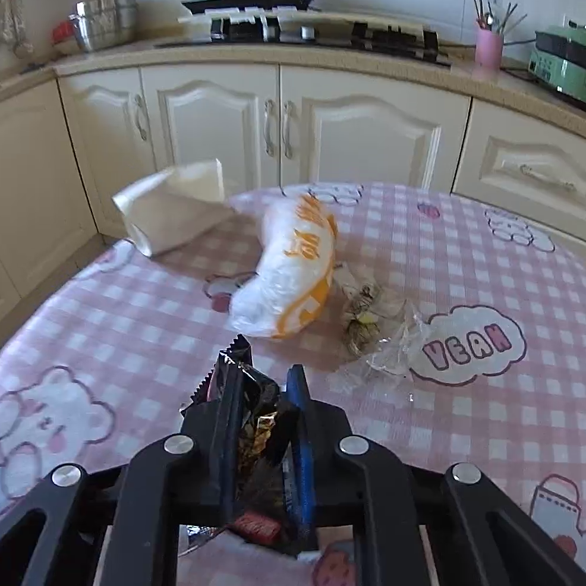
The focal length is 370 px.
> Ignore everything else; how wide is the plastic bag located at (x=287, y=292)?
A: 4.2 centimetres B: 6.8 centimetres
A
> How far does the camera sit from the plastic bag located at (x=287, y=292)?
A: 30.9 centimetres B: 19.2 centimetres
B
